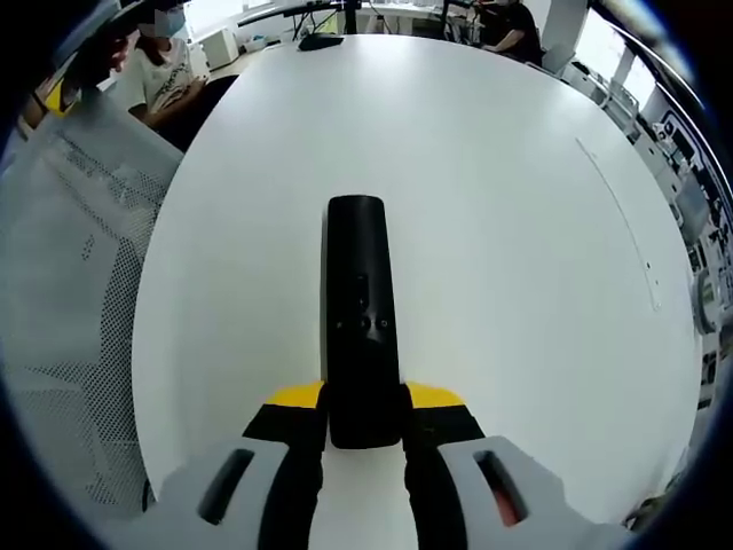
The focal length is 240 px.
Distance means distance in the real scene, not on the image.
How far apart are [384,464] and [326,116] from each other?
295mm

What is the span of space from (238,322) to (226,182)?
12.8 centimetres

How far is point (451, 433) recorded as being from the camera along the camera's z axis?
63mm

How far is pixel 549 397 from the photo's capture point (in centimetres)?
11.1

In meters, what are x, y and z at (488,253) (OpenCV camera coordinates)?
(0.085, -0.014, 0.150)

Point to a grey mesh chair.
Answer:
[68, 287]

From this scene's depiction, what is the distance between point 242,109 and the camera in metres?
0.233

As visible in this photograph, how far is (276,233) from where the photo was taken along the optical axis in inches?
6.17

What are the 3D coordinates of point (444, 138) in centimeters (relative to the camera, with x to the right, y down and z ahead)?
(7.7, -13.2, 19.7)

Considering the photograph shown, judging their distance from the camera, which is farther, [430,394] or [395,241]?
[395,241]

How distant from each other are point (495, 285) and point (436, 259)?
43 millimetres

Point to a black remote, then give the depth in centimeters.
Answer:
[360, 325], 12.2 centimeters

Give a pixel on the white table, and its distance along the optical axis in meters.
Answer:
[527,228], 0.158 meters

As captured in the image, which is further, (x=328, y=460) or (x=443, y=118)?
(x=443, y=118)

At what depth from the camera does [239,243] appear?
15.4 cm

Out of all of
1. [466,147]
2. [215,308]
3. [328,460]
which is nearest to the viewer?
[328,460]

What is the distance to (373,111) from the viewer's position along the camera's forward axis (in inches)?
8.38

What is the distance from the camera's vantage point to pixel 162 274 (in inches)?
5.75

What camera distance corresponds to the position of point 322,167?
17.9 cm

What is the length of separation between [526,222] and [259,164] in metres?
0.233
